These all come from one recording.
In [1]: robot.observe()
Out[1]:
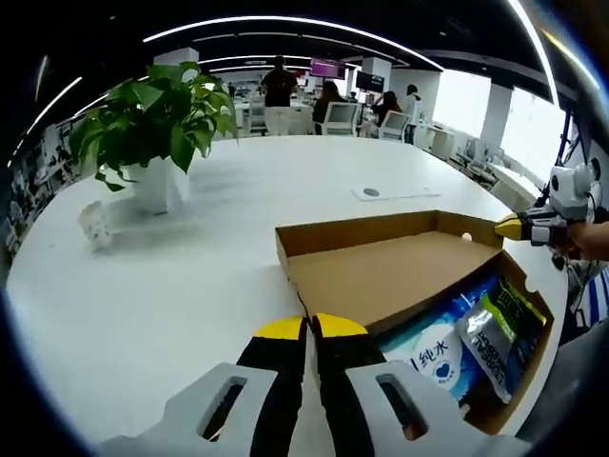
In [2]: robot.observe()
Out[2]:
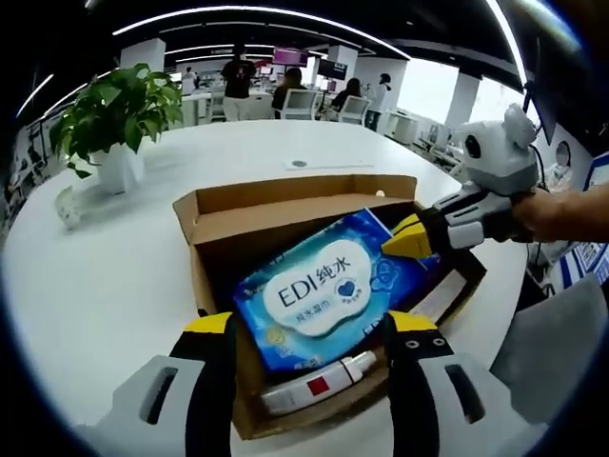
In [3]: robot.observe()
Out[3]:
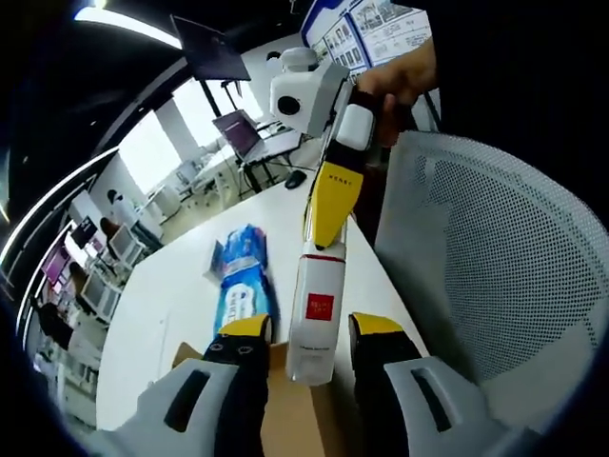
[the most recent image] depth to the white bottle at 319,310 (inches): 4
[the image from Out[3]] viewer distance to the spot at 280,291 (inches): 15
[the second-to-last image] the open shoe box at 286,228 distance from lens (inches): 8
